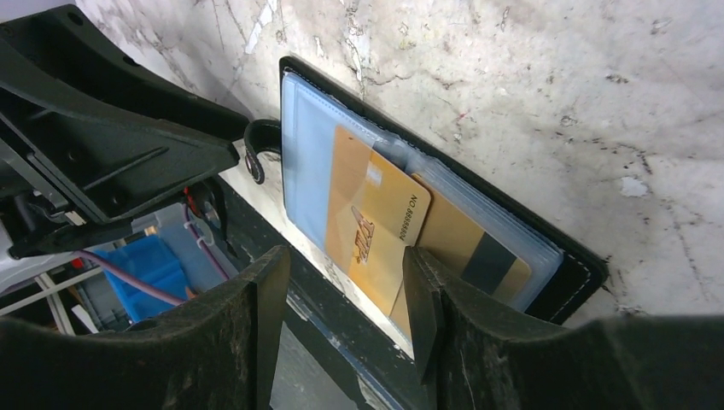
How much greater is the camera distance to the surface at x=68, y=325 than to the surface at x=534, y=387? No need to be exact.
2.05 m.
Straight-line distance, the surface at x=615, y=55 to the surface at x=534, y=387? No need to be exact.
0.08 m.
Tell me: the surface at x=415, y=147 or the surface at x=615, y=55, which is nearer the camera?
The surface at x=615, y=55.
